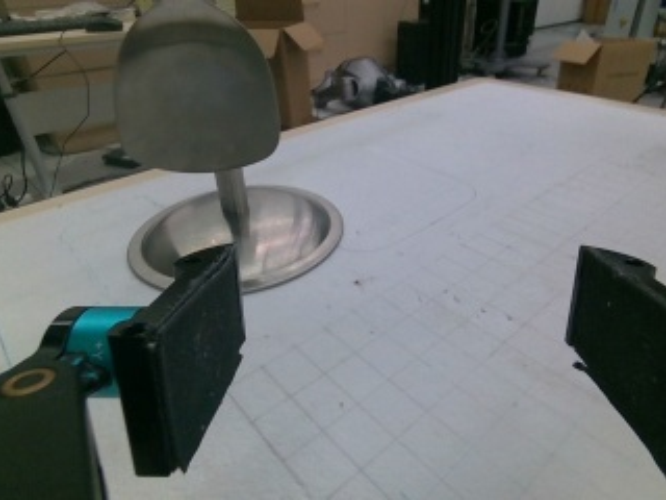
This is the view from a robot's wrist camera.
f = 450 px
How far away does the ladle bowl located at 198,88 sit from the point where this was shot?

0.267 m

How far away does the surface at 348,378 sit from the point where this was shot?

0.213 m

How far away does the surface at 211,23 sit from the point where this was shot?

0.256 m

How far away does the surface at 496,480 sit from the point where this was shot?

0.166 m

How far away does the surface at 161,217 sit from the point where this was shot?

0.343 m

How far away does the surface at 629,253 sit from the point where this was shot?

0.284 m

